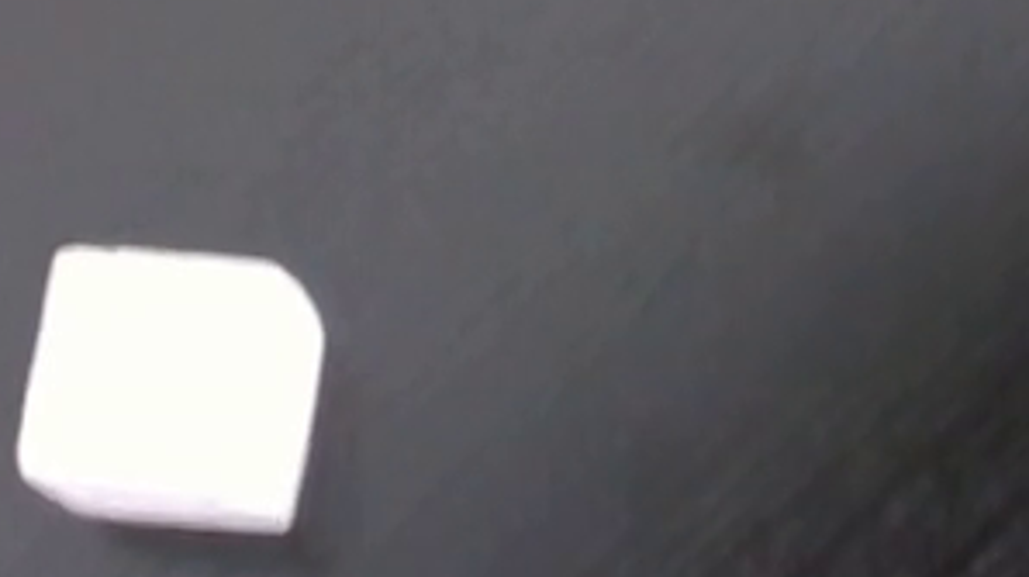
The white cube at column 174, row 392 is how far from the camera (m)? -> 0.313
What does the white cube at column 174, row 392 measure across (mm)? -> 42
